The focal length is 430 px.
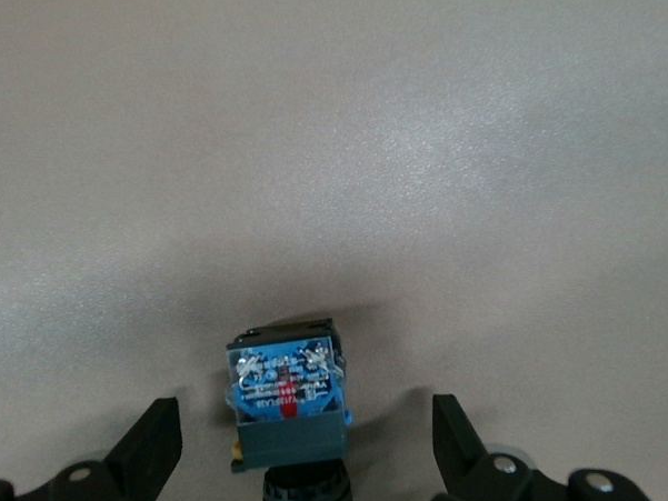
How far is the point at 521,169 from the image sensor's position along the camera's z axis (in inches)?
5.94

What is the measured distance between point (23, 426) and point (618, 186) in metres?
0.233

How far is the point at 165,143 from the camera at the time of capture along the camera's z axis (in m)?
0.153

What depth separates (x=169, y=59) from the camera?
152mm

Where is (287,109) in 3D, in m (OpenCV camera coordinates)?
(-0.017, -0.050, 0.152)

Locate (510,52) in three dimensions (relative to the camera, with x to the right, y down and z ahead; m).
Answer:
(0.062, -0.070, 0.149)

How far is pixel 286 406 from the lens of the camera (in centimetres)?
12.4

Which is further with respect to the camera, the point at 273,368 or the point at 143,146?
the point at 143,146

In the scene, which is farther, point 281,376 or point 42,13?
point 42,13

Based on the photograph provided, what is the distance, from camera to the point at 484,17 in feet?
0.488

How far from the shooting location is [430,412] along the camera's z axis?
0.510 feet

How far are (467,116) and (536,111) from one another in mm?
24

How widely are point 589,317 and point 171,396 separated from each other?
15.4 centimetres

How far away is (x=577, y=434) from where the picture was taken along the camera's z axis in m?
0.155

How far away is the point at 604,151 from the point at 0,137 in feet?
0.709

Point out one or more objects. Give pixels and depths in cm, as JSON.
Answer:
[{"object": "button", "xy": [285, 396], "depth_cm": 12.4}]

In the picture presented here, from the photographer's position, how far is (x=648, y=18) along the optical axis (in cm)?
14.8

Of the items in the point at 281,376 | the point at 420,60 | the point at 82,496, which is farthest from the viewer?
the point at 420,60
